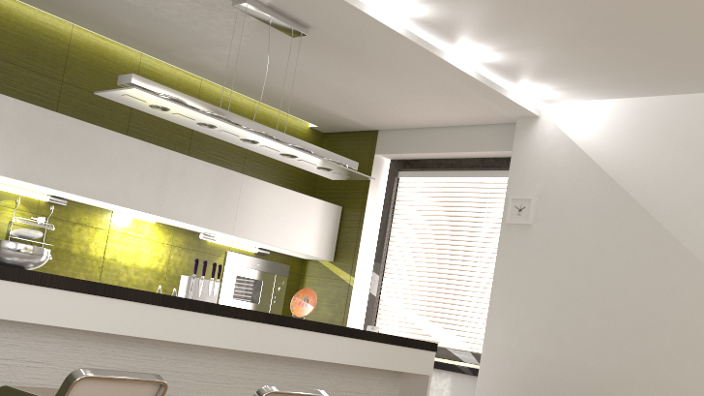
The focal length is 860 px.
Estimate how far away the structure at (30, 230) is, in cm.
513.0
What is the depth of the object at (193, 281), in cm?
589.1
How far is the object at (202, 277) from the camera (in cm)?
594.9
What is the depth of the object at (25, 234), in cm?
506.8
